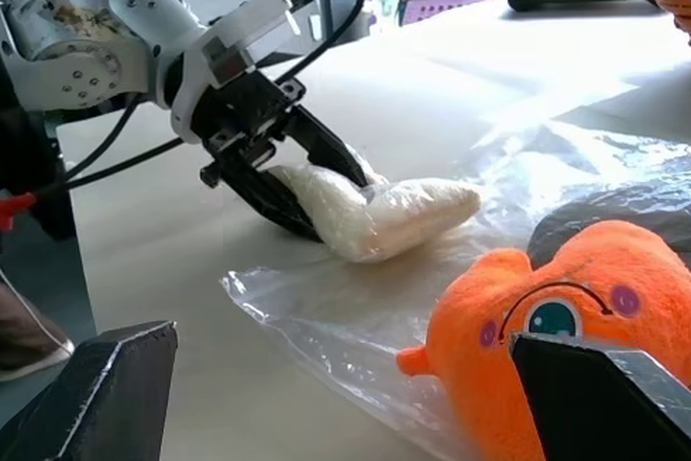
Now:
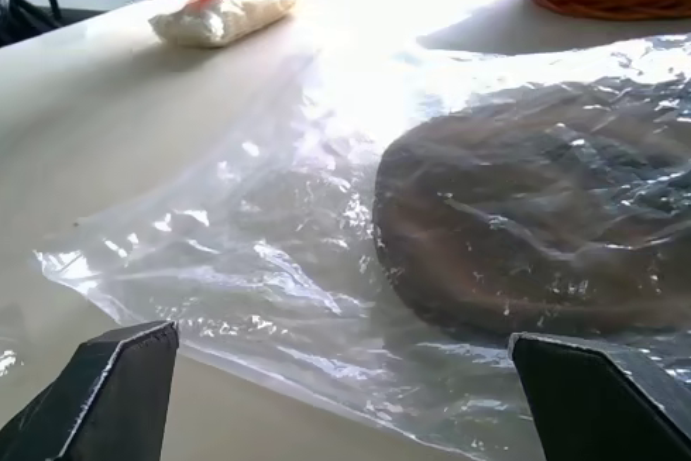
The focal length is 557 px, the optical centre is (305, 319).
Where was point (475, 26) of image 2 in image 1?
[644, 99]
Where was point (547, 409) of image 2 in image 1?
on the gripper
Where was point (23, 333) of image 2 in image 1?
[206, 348]
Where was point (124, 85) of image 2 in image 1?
hidden
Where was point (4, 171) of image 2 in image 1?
[191, 202]
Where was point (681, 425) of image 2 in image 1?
on the gripper
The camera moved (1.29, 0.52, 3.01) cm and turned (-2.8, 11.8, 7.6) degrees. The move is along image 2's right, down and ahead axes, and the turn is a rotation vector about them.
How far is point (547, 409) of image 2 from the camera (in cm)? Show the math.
Same point in image 1: it moves with the camera, so can't triangulate
Depth ~ 8.8 cm
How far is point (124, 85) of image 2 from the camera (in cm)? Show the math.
Same point in image 1: hidden, so can't triangulate
Depth ~ 42.2 cm
